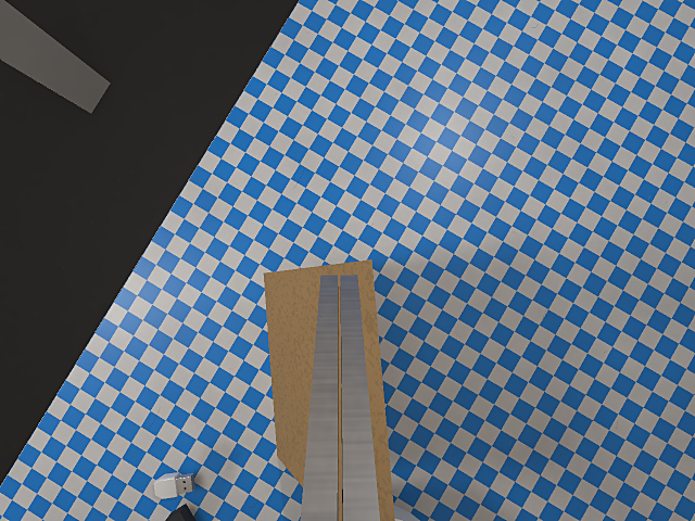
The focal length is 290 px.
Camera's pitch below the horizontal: 88 degrees
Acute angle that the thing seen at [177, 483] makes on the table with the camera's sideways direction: 8 degrees
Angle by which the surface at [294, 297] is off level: 54 degrees
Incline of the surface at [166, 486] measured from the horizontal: 0 degrees
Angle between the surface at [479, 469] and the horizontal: 0 degrees
